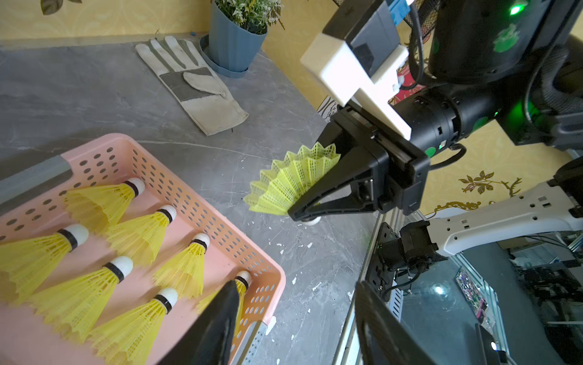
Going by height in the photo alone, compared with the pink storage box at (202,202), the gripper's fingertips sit lower.
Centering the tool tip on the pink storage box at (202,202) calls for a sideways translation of 0.123 metres left.
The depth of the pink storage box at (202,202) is 0.276 metres.
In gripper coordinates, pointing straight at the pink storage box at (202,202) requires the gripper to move down.
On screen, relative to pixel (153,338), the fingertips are higher.
